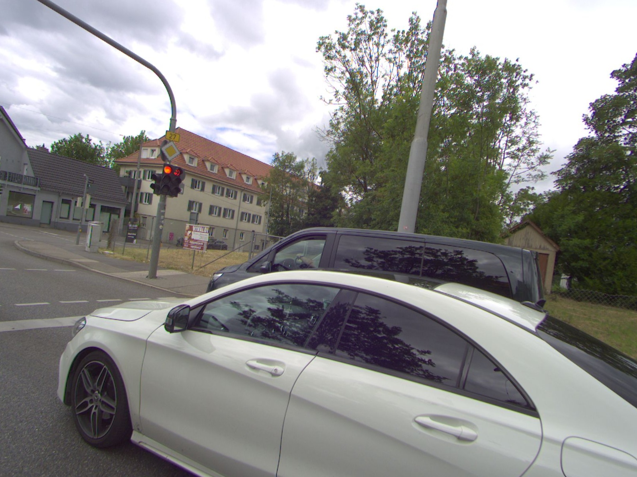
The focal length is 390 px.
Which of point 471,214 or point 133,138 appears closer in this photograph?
point 471,214

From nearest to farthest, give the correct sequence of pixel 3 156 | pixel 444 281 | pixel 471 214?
pixel 444 281 < pixel 471 214 < pixel 3 156

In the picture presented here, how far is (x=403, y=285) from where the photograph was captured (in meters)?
2.03

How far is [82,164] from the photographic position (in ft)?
139

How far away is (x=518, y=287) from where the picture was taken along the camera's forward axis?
3.95 meters

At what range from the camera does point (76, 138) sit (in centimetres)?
4887

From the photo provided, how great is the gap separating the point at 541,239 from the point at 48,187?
40.9 meters

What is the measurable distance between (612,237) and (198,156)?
46.2m

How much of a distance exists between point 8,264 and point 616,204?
85.1 ft

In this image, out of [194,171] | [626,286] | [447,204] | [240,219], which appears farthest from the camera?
[240,219]

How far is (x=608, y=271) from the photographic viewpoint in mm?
20193

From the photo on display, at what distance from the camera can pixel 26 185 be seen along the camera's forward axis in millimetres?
35092

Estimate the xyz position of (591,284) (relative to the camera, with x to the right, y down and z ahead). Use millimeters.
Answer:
(13803, 2277, 20102)

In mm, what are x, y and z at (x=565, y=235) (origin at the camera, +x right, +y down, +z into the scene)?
(12803, -162, 20634)

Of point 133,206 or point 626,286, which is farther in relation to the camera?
point 133,206

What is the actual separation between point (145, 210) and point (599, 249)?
47017mm

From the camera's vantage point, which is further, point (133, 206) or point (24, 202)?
point (133, 206)

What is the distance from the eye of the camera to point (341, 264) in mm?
2348

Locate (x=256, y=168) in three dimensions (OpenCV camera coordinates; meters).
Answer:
(-10.68, -11.56, 67.99)

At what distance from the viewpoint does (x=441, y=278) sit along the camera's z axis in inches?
93.6

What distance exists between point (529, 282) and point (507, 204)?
53.9 feet

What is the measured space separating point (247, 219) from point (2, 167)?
3179cm

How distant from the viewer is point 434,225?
33.6 feet
